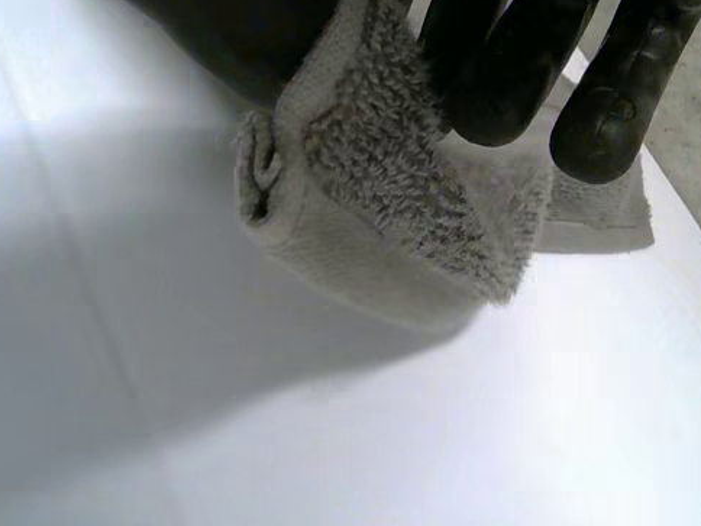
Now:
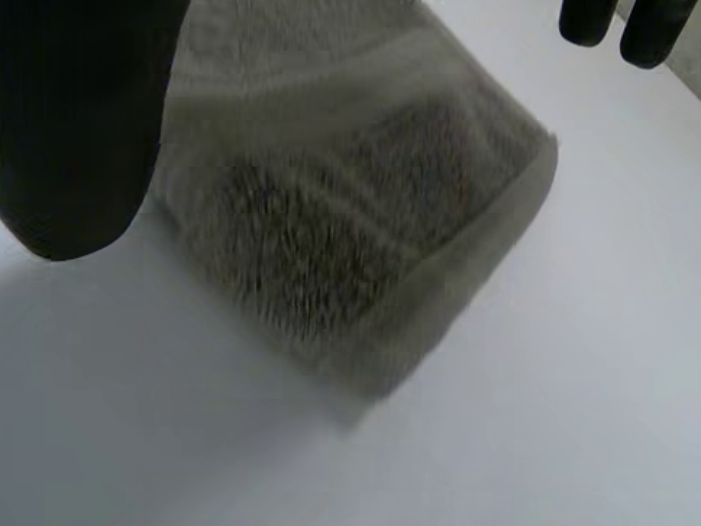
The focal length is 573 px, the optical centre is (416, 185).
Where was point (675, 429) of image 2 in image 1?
out of view
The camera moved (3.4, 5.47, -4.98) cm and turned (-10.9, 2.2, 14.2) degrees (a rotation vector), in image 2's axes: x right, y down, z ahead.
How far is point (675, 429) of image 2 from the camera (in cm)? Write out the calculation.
In image 1: out of view, so can't triangulate
Depth by eye ≈ 24.7 cm
